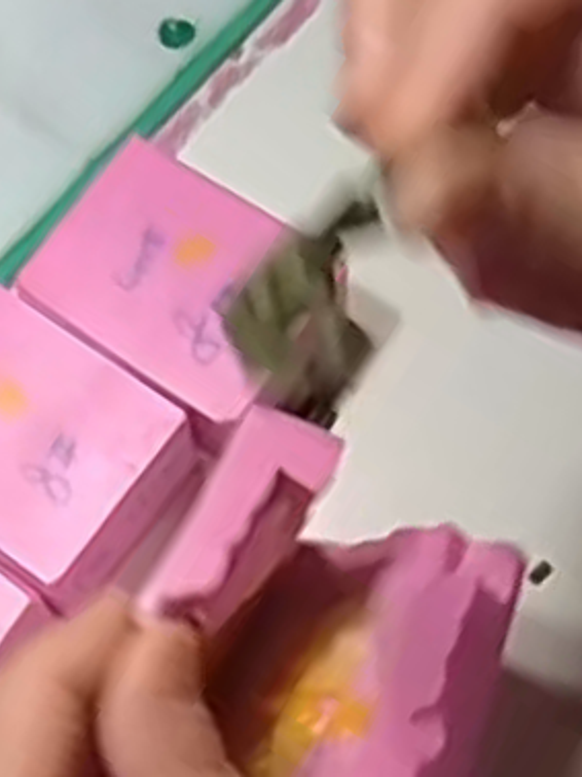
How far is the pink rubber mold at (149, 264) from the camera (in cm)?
35.7
